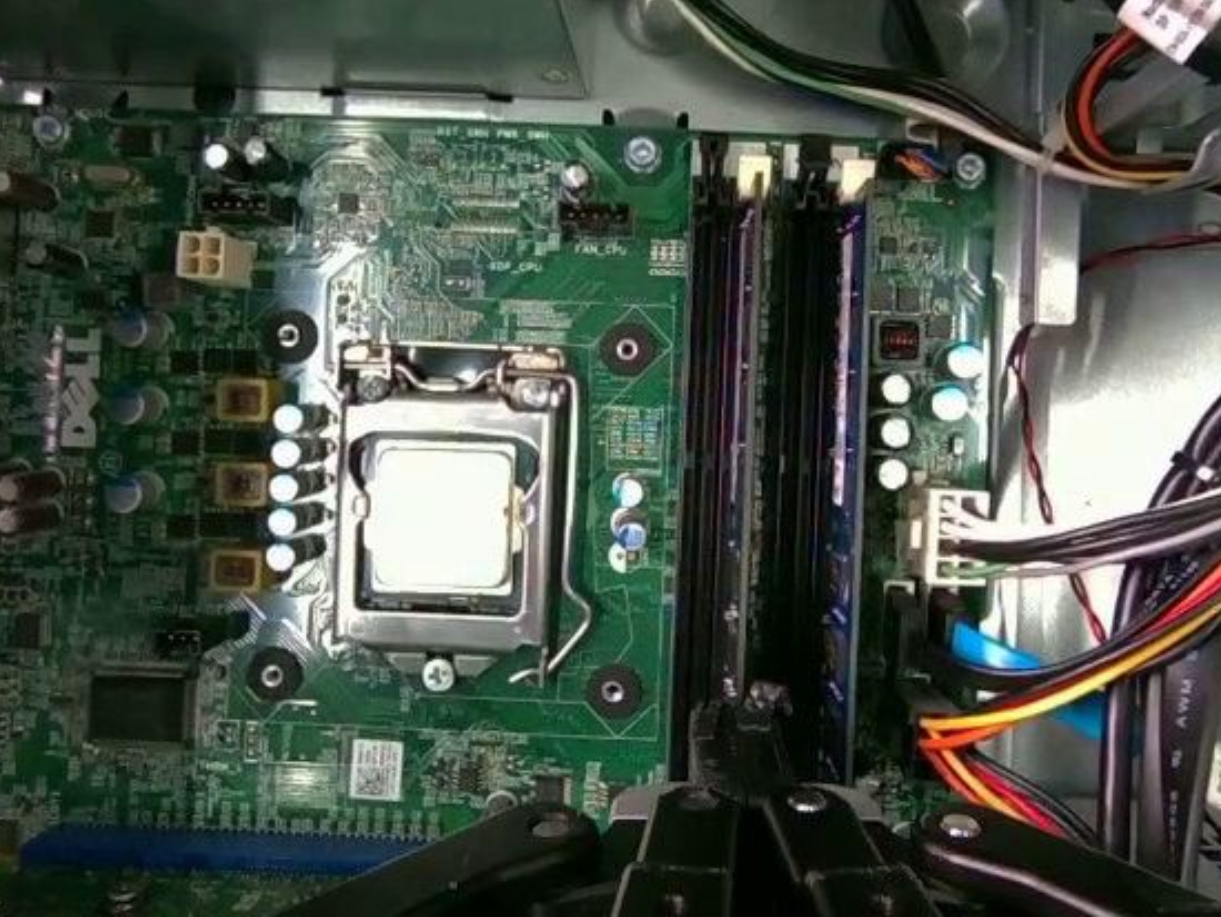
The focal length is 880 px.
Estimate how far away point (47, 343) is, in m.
0.194
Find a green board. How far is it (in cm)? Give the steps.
Location: (425, 234)
Endpoints: (331, 121), (331, 831)
Size in pixels = 831 − 121 = 710 px
Real size ≈ 15.8 cm
Depth = focal length × real size ÷ size in pixels = 880 × 15.8 ÷ 710 = 19.6 cm
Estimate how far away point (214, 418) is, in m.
0.193
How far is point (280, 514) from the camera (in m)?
0.186
